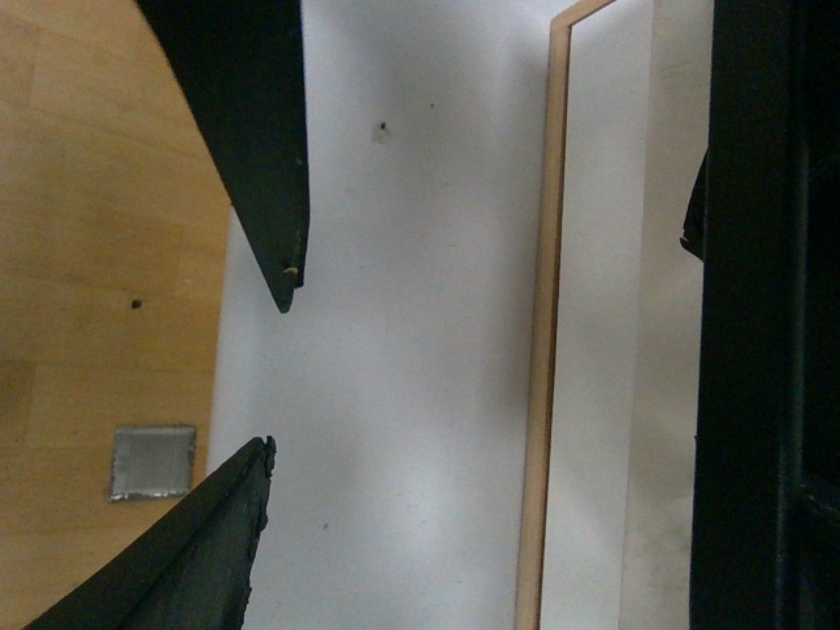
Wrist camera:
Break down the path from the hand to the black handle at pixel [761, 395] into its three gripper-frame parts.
Right 4.3cm; up 2.1cm; back 1.4cm.
